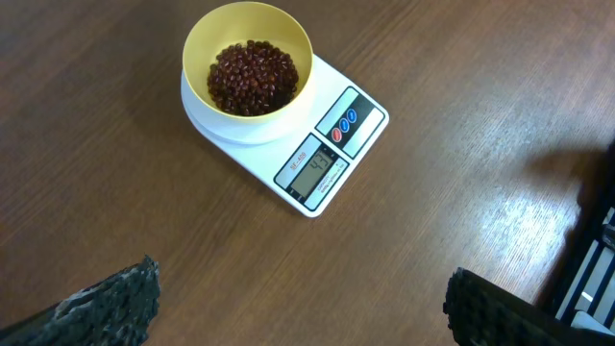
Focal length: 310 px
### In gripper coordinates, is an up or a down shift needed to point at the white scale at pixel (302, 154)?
down

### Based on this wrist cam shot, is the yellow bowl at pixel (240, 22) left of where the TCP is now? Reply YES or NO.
YES

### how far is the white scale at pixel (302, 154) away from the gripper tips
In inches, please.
approximately 9.7in

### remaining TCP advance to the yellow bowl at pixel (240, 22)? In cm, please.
approximately 28.0cm

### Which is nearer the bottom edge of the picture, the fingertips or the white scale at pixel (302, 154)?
the fingertips

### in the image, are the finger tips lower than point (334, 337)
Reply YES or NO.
NO

